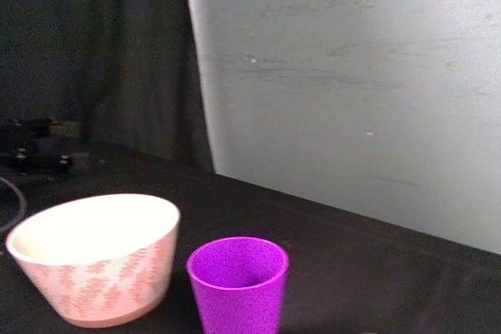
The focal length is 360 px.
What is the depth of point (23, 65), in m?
0.77
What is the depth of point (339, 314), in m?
0.32
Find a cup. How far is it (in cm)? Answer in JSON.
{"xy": [238, 305], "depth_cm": 21.7}
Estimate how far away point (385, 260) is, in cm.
39.2
